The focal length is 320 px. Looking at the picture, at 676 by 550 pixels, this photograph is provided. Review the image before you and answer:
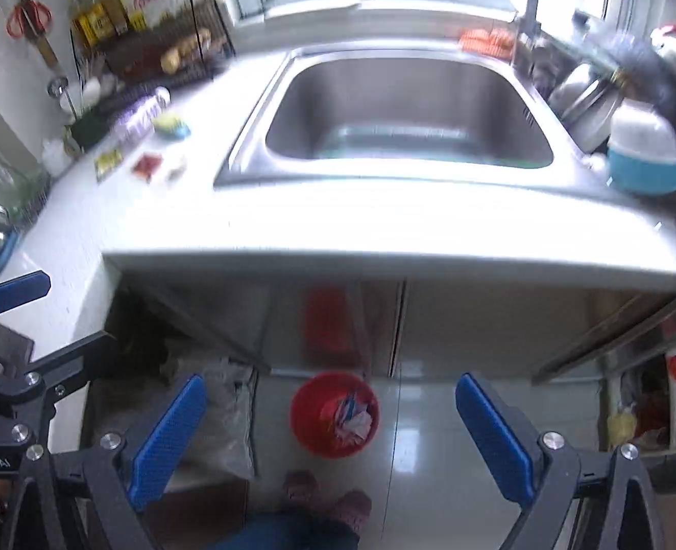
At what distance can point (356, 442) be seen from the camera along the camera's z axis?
0.763 meters

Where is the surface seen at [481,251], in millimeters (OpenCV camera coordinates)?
(123, -21, 246)

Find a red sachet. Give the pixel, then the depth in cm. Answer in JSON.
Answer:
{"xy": [146, 163], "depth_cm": 38.4}

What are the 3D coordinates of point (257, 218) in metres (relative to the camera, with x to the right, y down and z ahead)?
(-0.078, -0.055, 0.293)

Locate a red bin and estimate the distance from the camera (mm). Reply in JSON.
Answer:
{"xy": [334, 414], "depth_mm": 819}

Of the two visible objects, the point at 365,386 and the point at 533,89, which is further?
the point at 365,386

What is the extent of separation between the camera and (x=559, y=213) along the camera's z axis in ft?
0.839

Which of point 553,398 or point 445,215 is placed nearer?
point 445,215

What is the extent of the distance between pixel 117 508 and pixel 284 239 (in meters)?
0.250

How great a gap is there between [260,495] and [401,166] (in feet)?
3.194

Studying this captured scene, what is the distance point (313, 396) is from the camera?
2.531 feet

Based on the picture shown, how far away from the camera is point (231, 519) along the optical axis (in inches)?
26.18

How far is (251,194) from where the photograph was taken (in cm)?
31.1

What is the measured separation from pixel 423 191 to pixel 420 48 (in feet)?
1.393

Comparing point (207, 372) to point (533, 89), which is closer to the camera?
point (533, 89)

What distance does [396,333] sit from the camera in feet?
1.675

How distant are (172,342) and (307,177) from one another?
0.558 m

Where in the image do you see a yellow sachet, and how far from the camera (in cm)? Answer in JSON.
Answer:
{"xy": [108, 161], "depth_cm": 41.2}

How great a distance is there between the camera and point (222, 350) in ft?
2.260

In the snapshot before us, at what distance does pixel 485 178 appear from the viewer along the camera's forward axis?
11.10 inches
